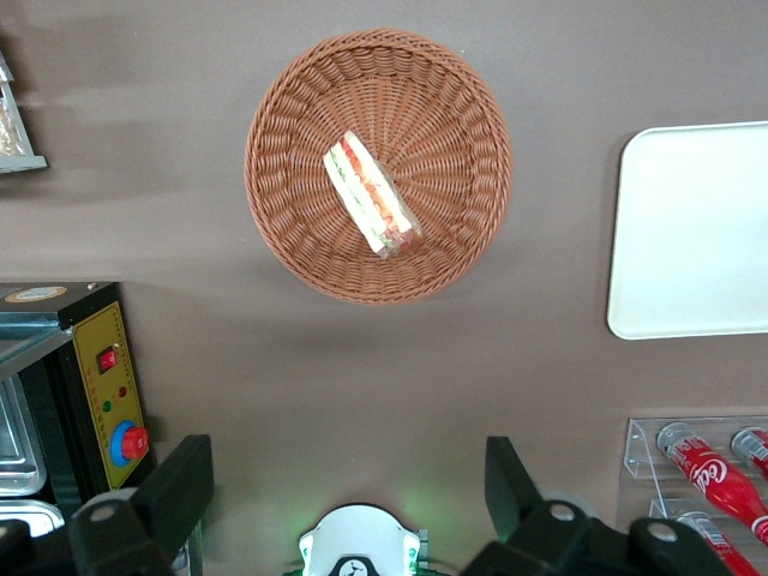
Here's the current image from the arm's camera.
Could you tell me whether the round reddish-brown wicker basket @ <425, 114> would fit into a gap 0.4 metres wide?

yes

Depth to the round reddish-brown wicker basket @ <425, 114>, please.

About 0.524 metres from the camera.

